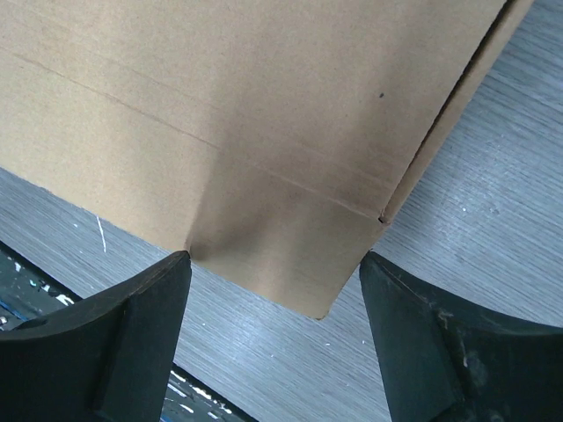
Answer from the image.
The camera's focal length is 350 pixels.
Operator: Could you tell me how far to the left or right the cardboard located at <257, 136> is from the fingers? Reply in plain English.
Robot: I'd say 5 millimetres left.
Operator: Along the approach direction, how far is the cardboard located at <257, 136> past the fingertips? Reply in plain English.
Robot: The cardboard located at <257, 136>: 16 millimetres.
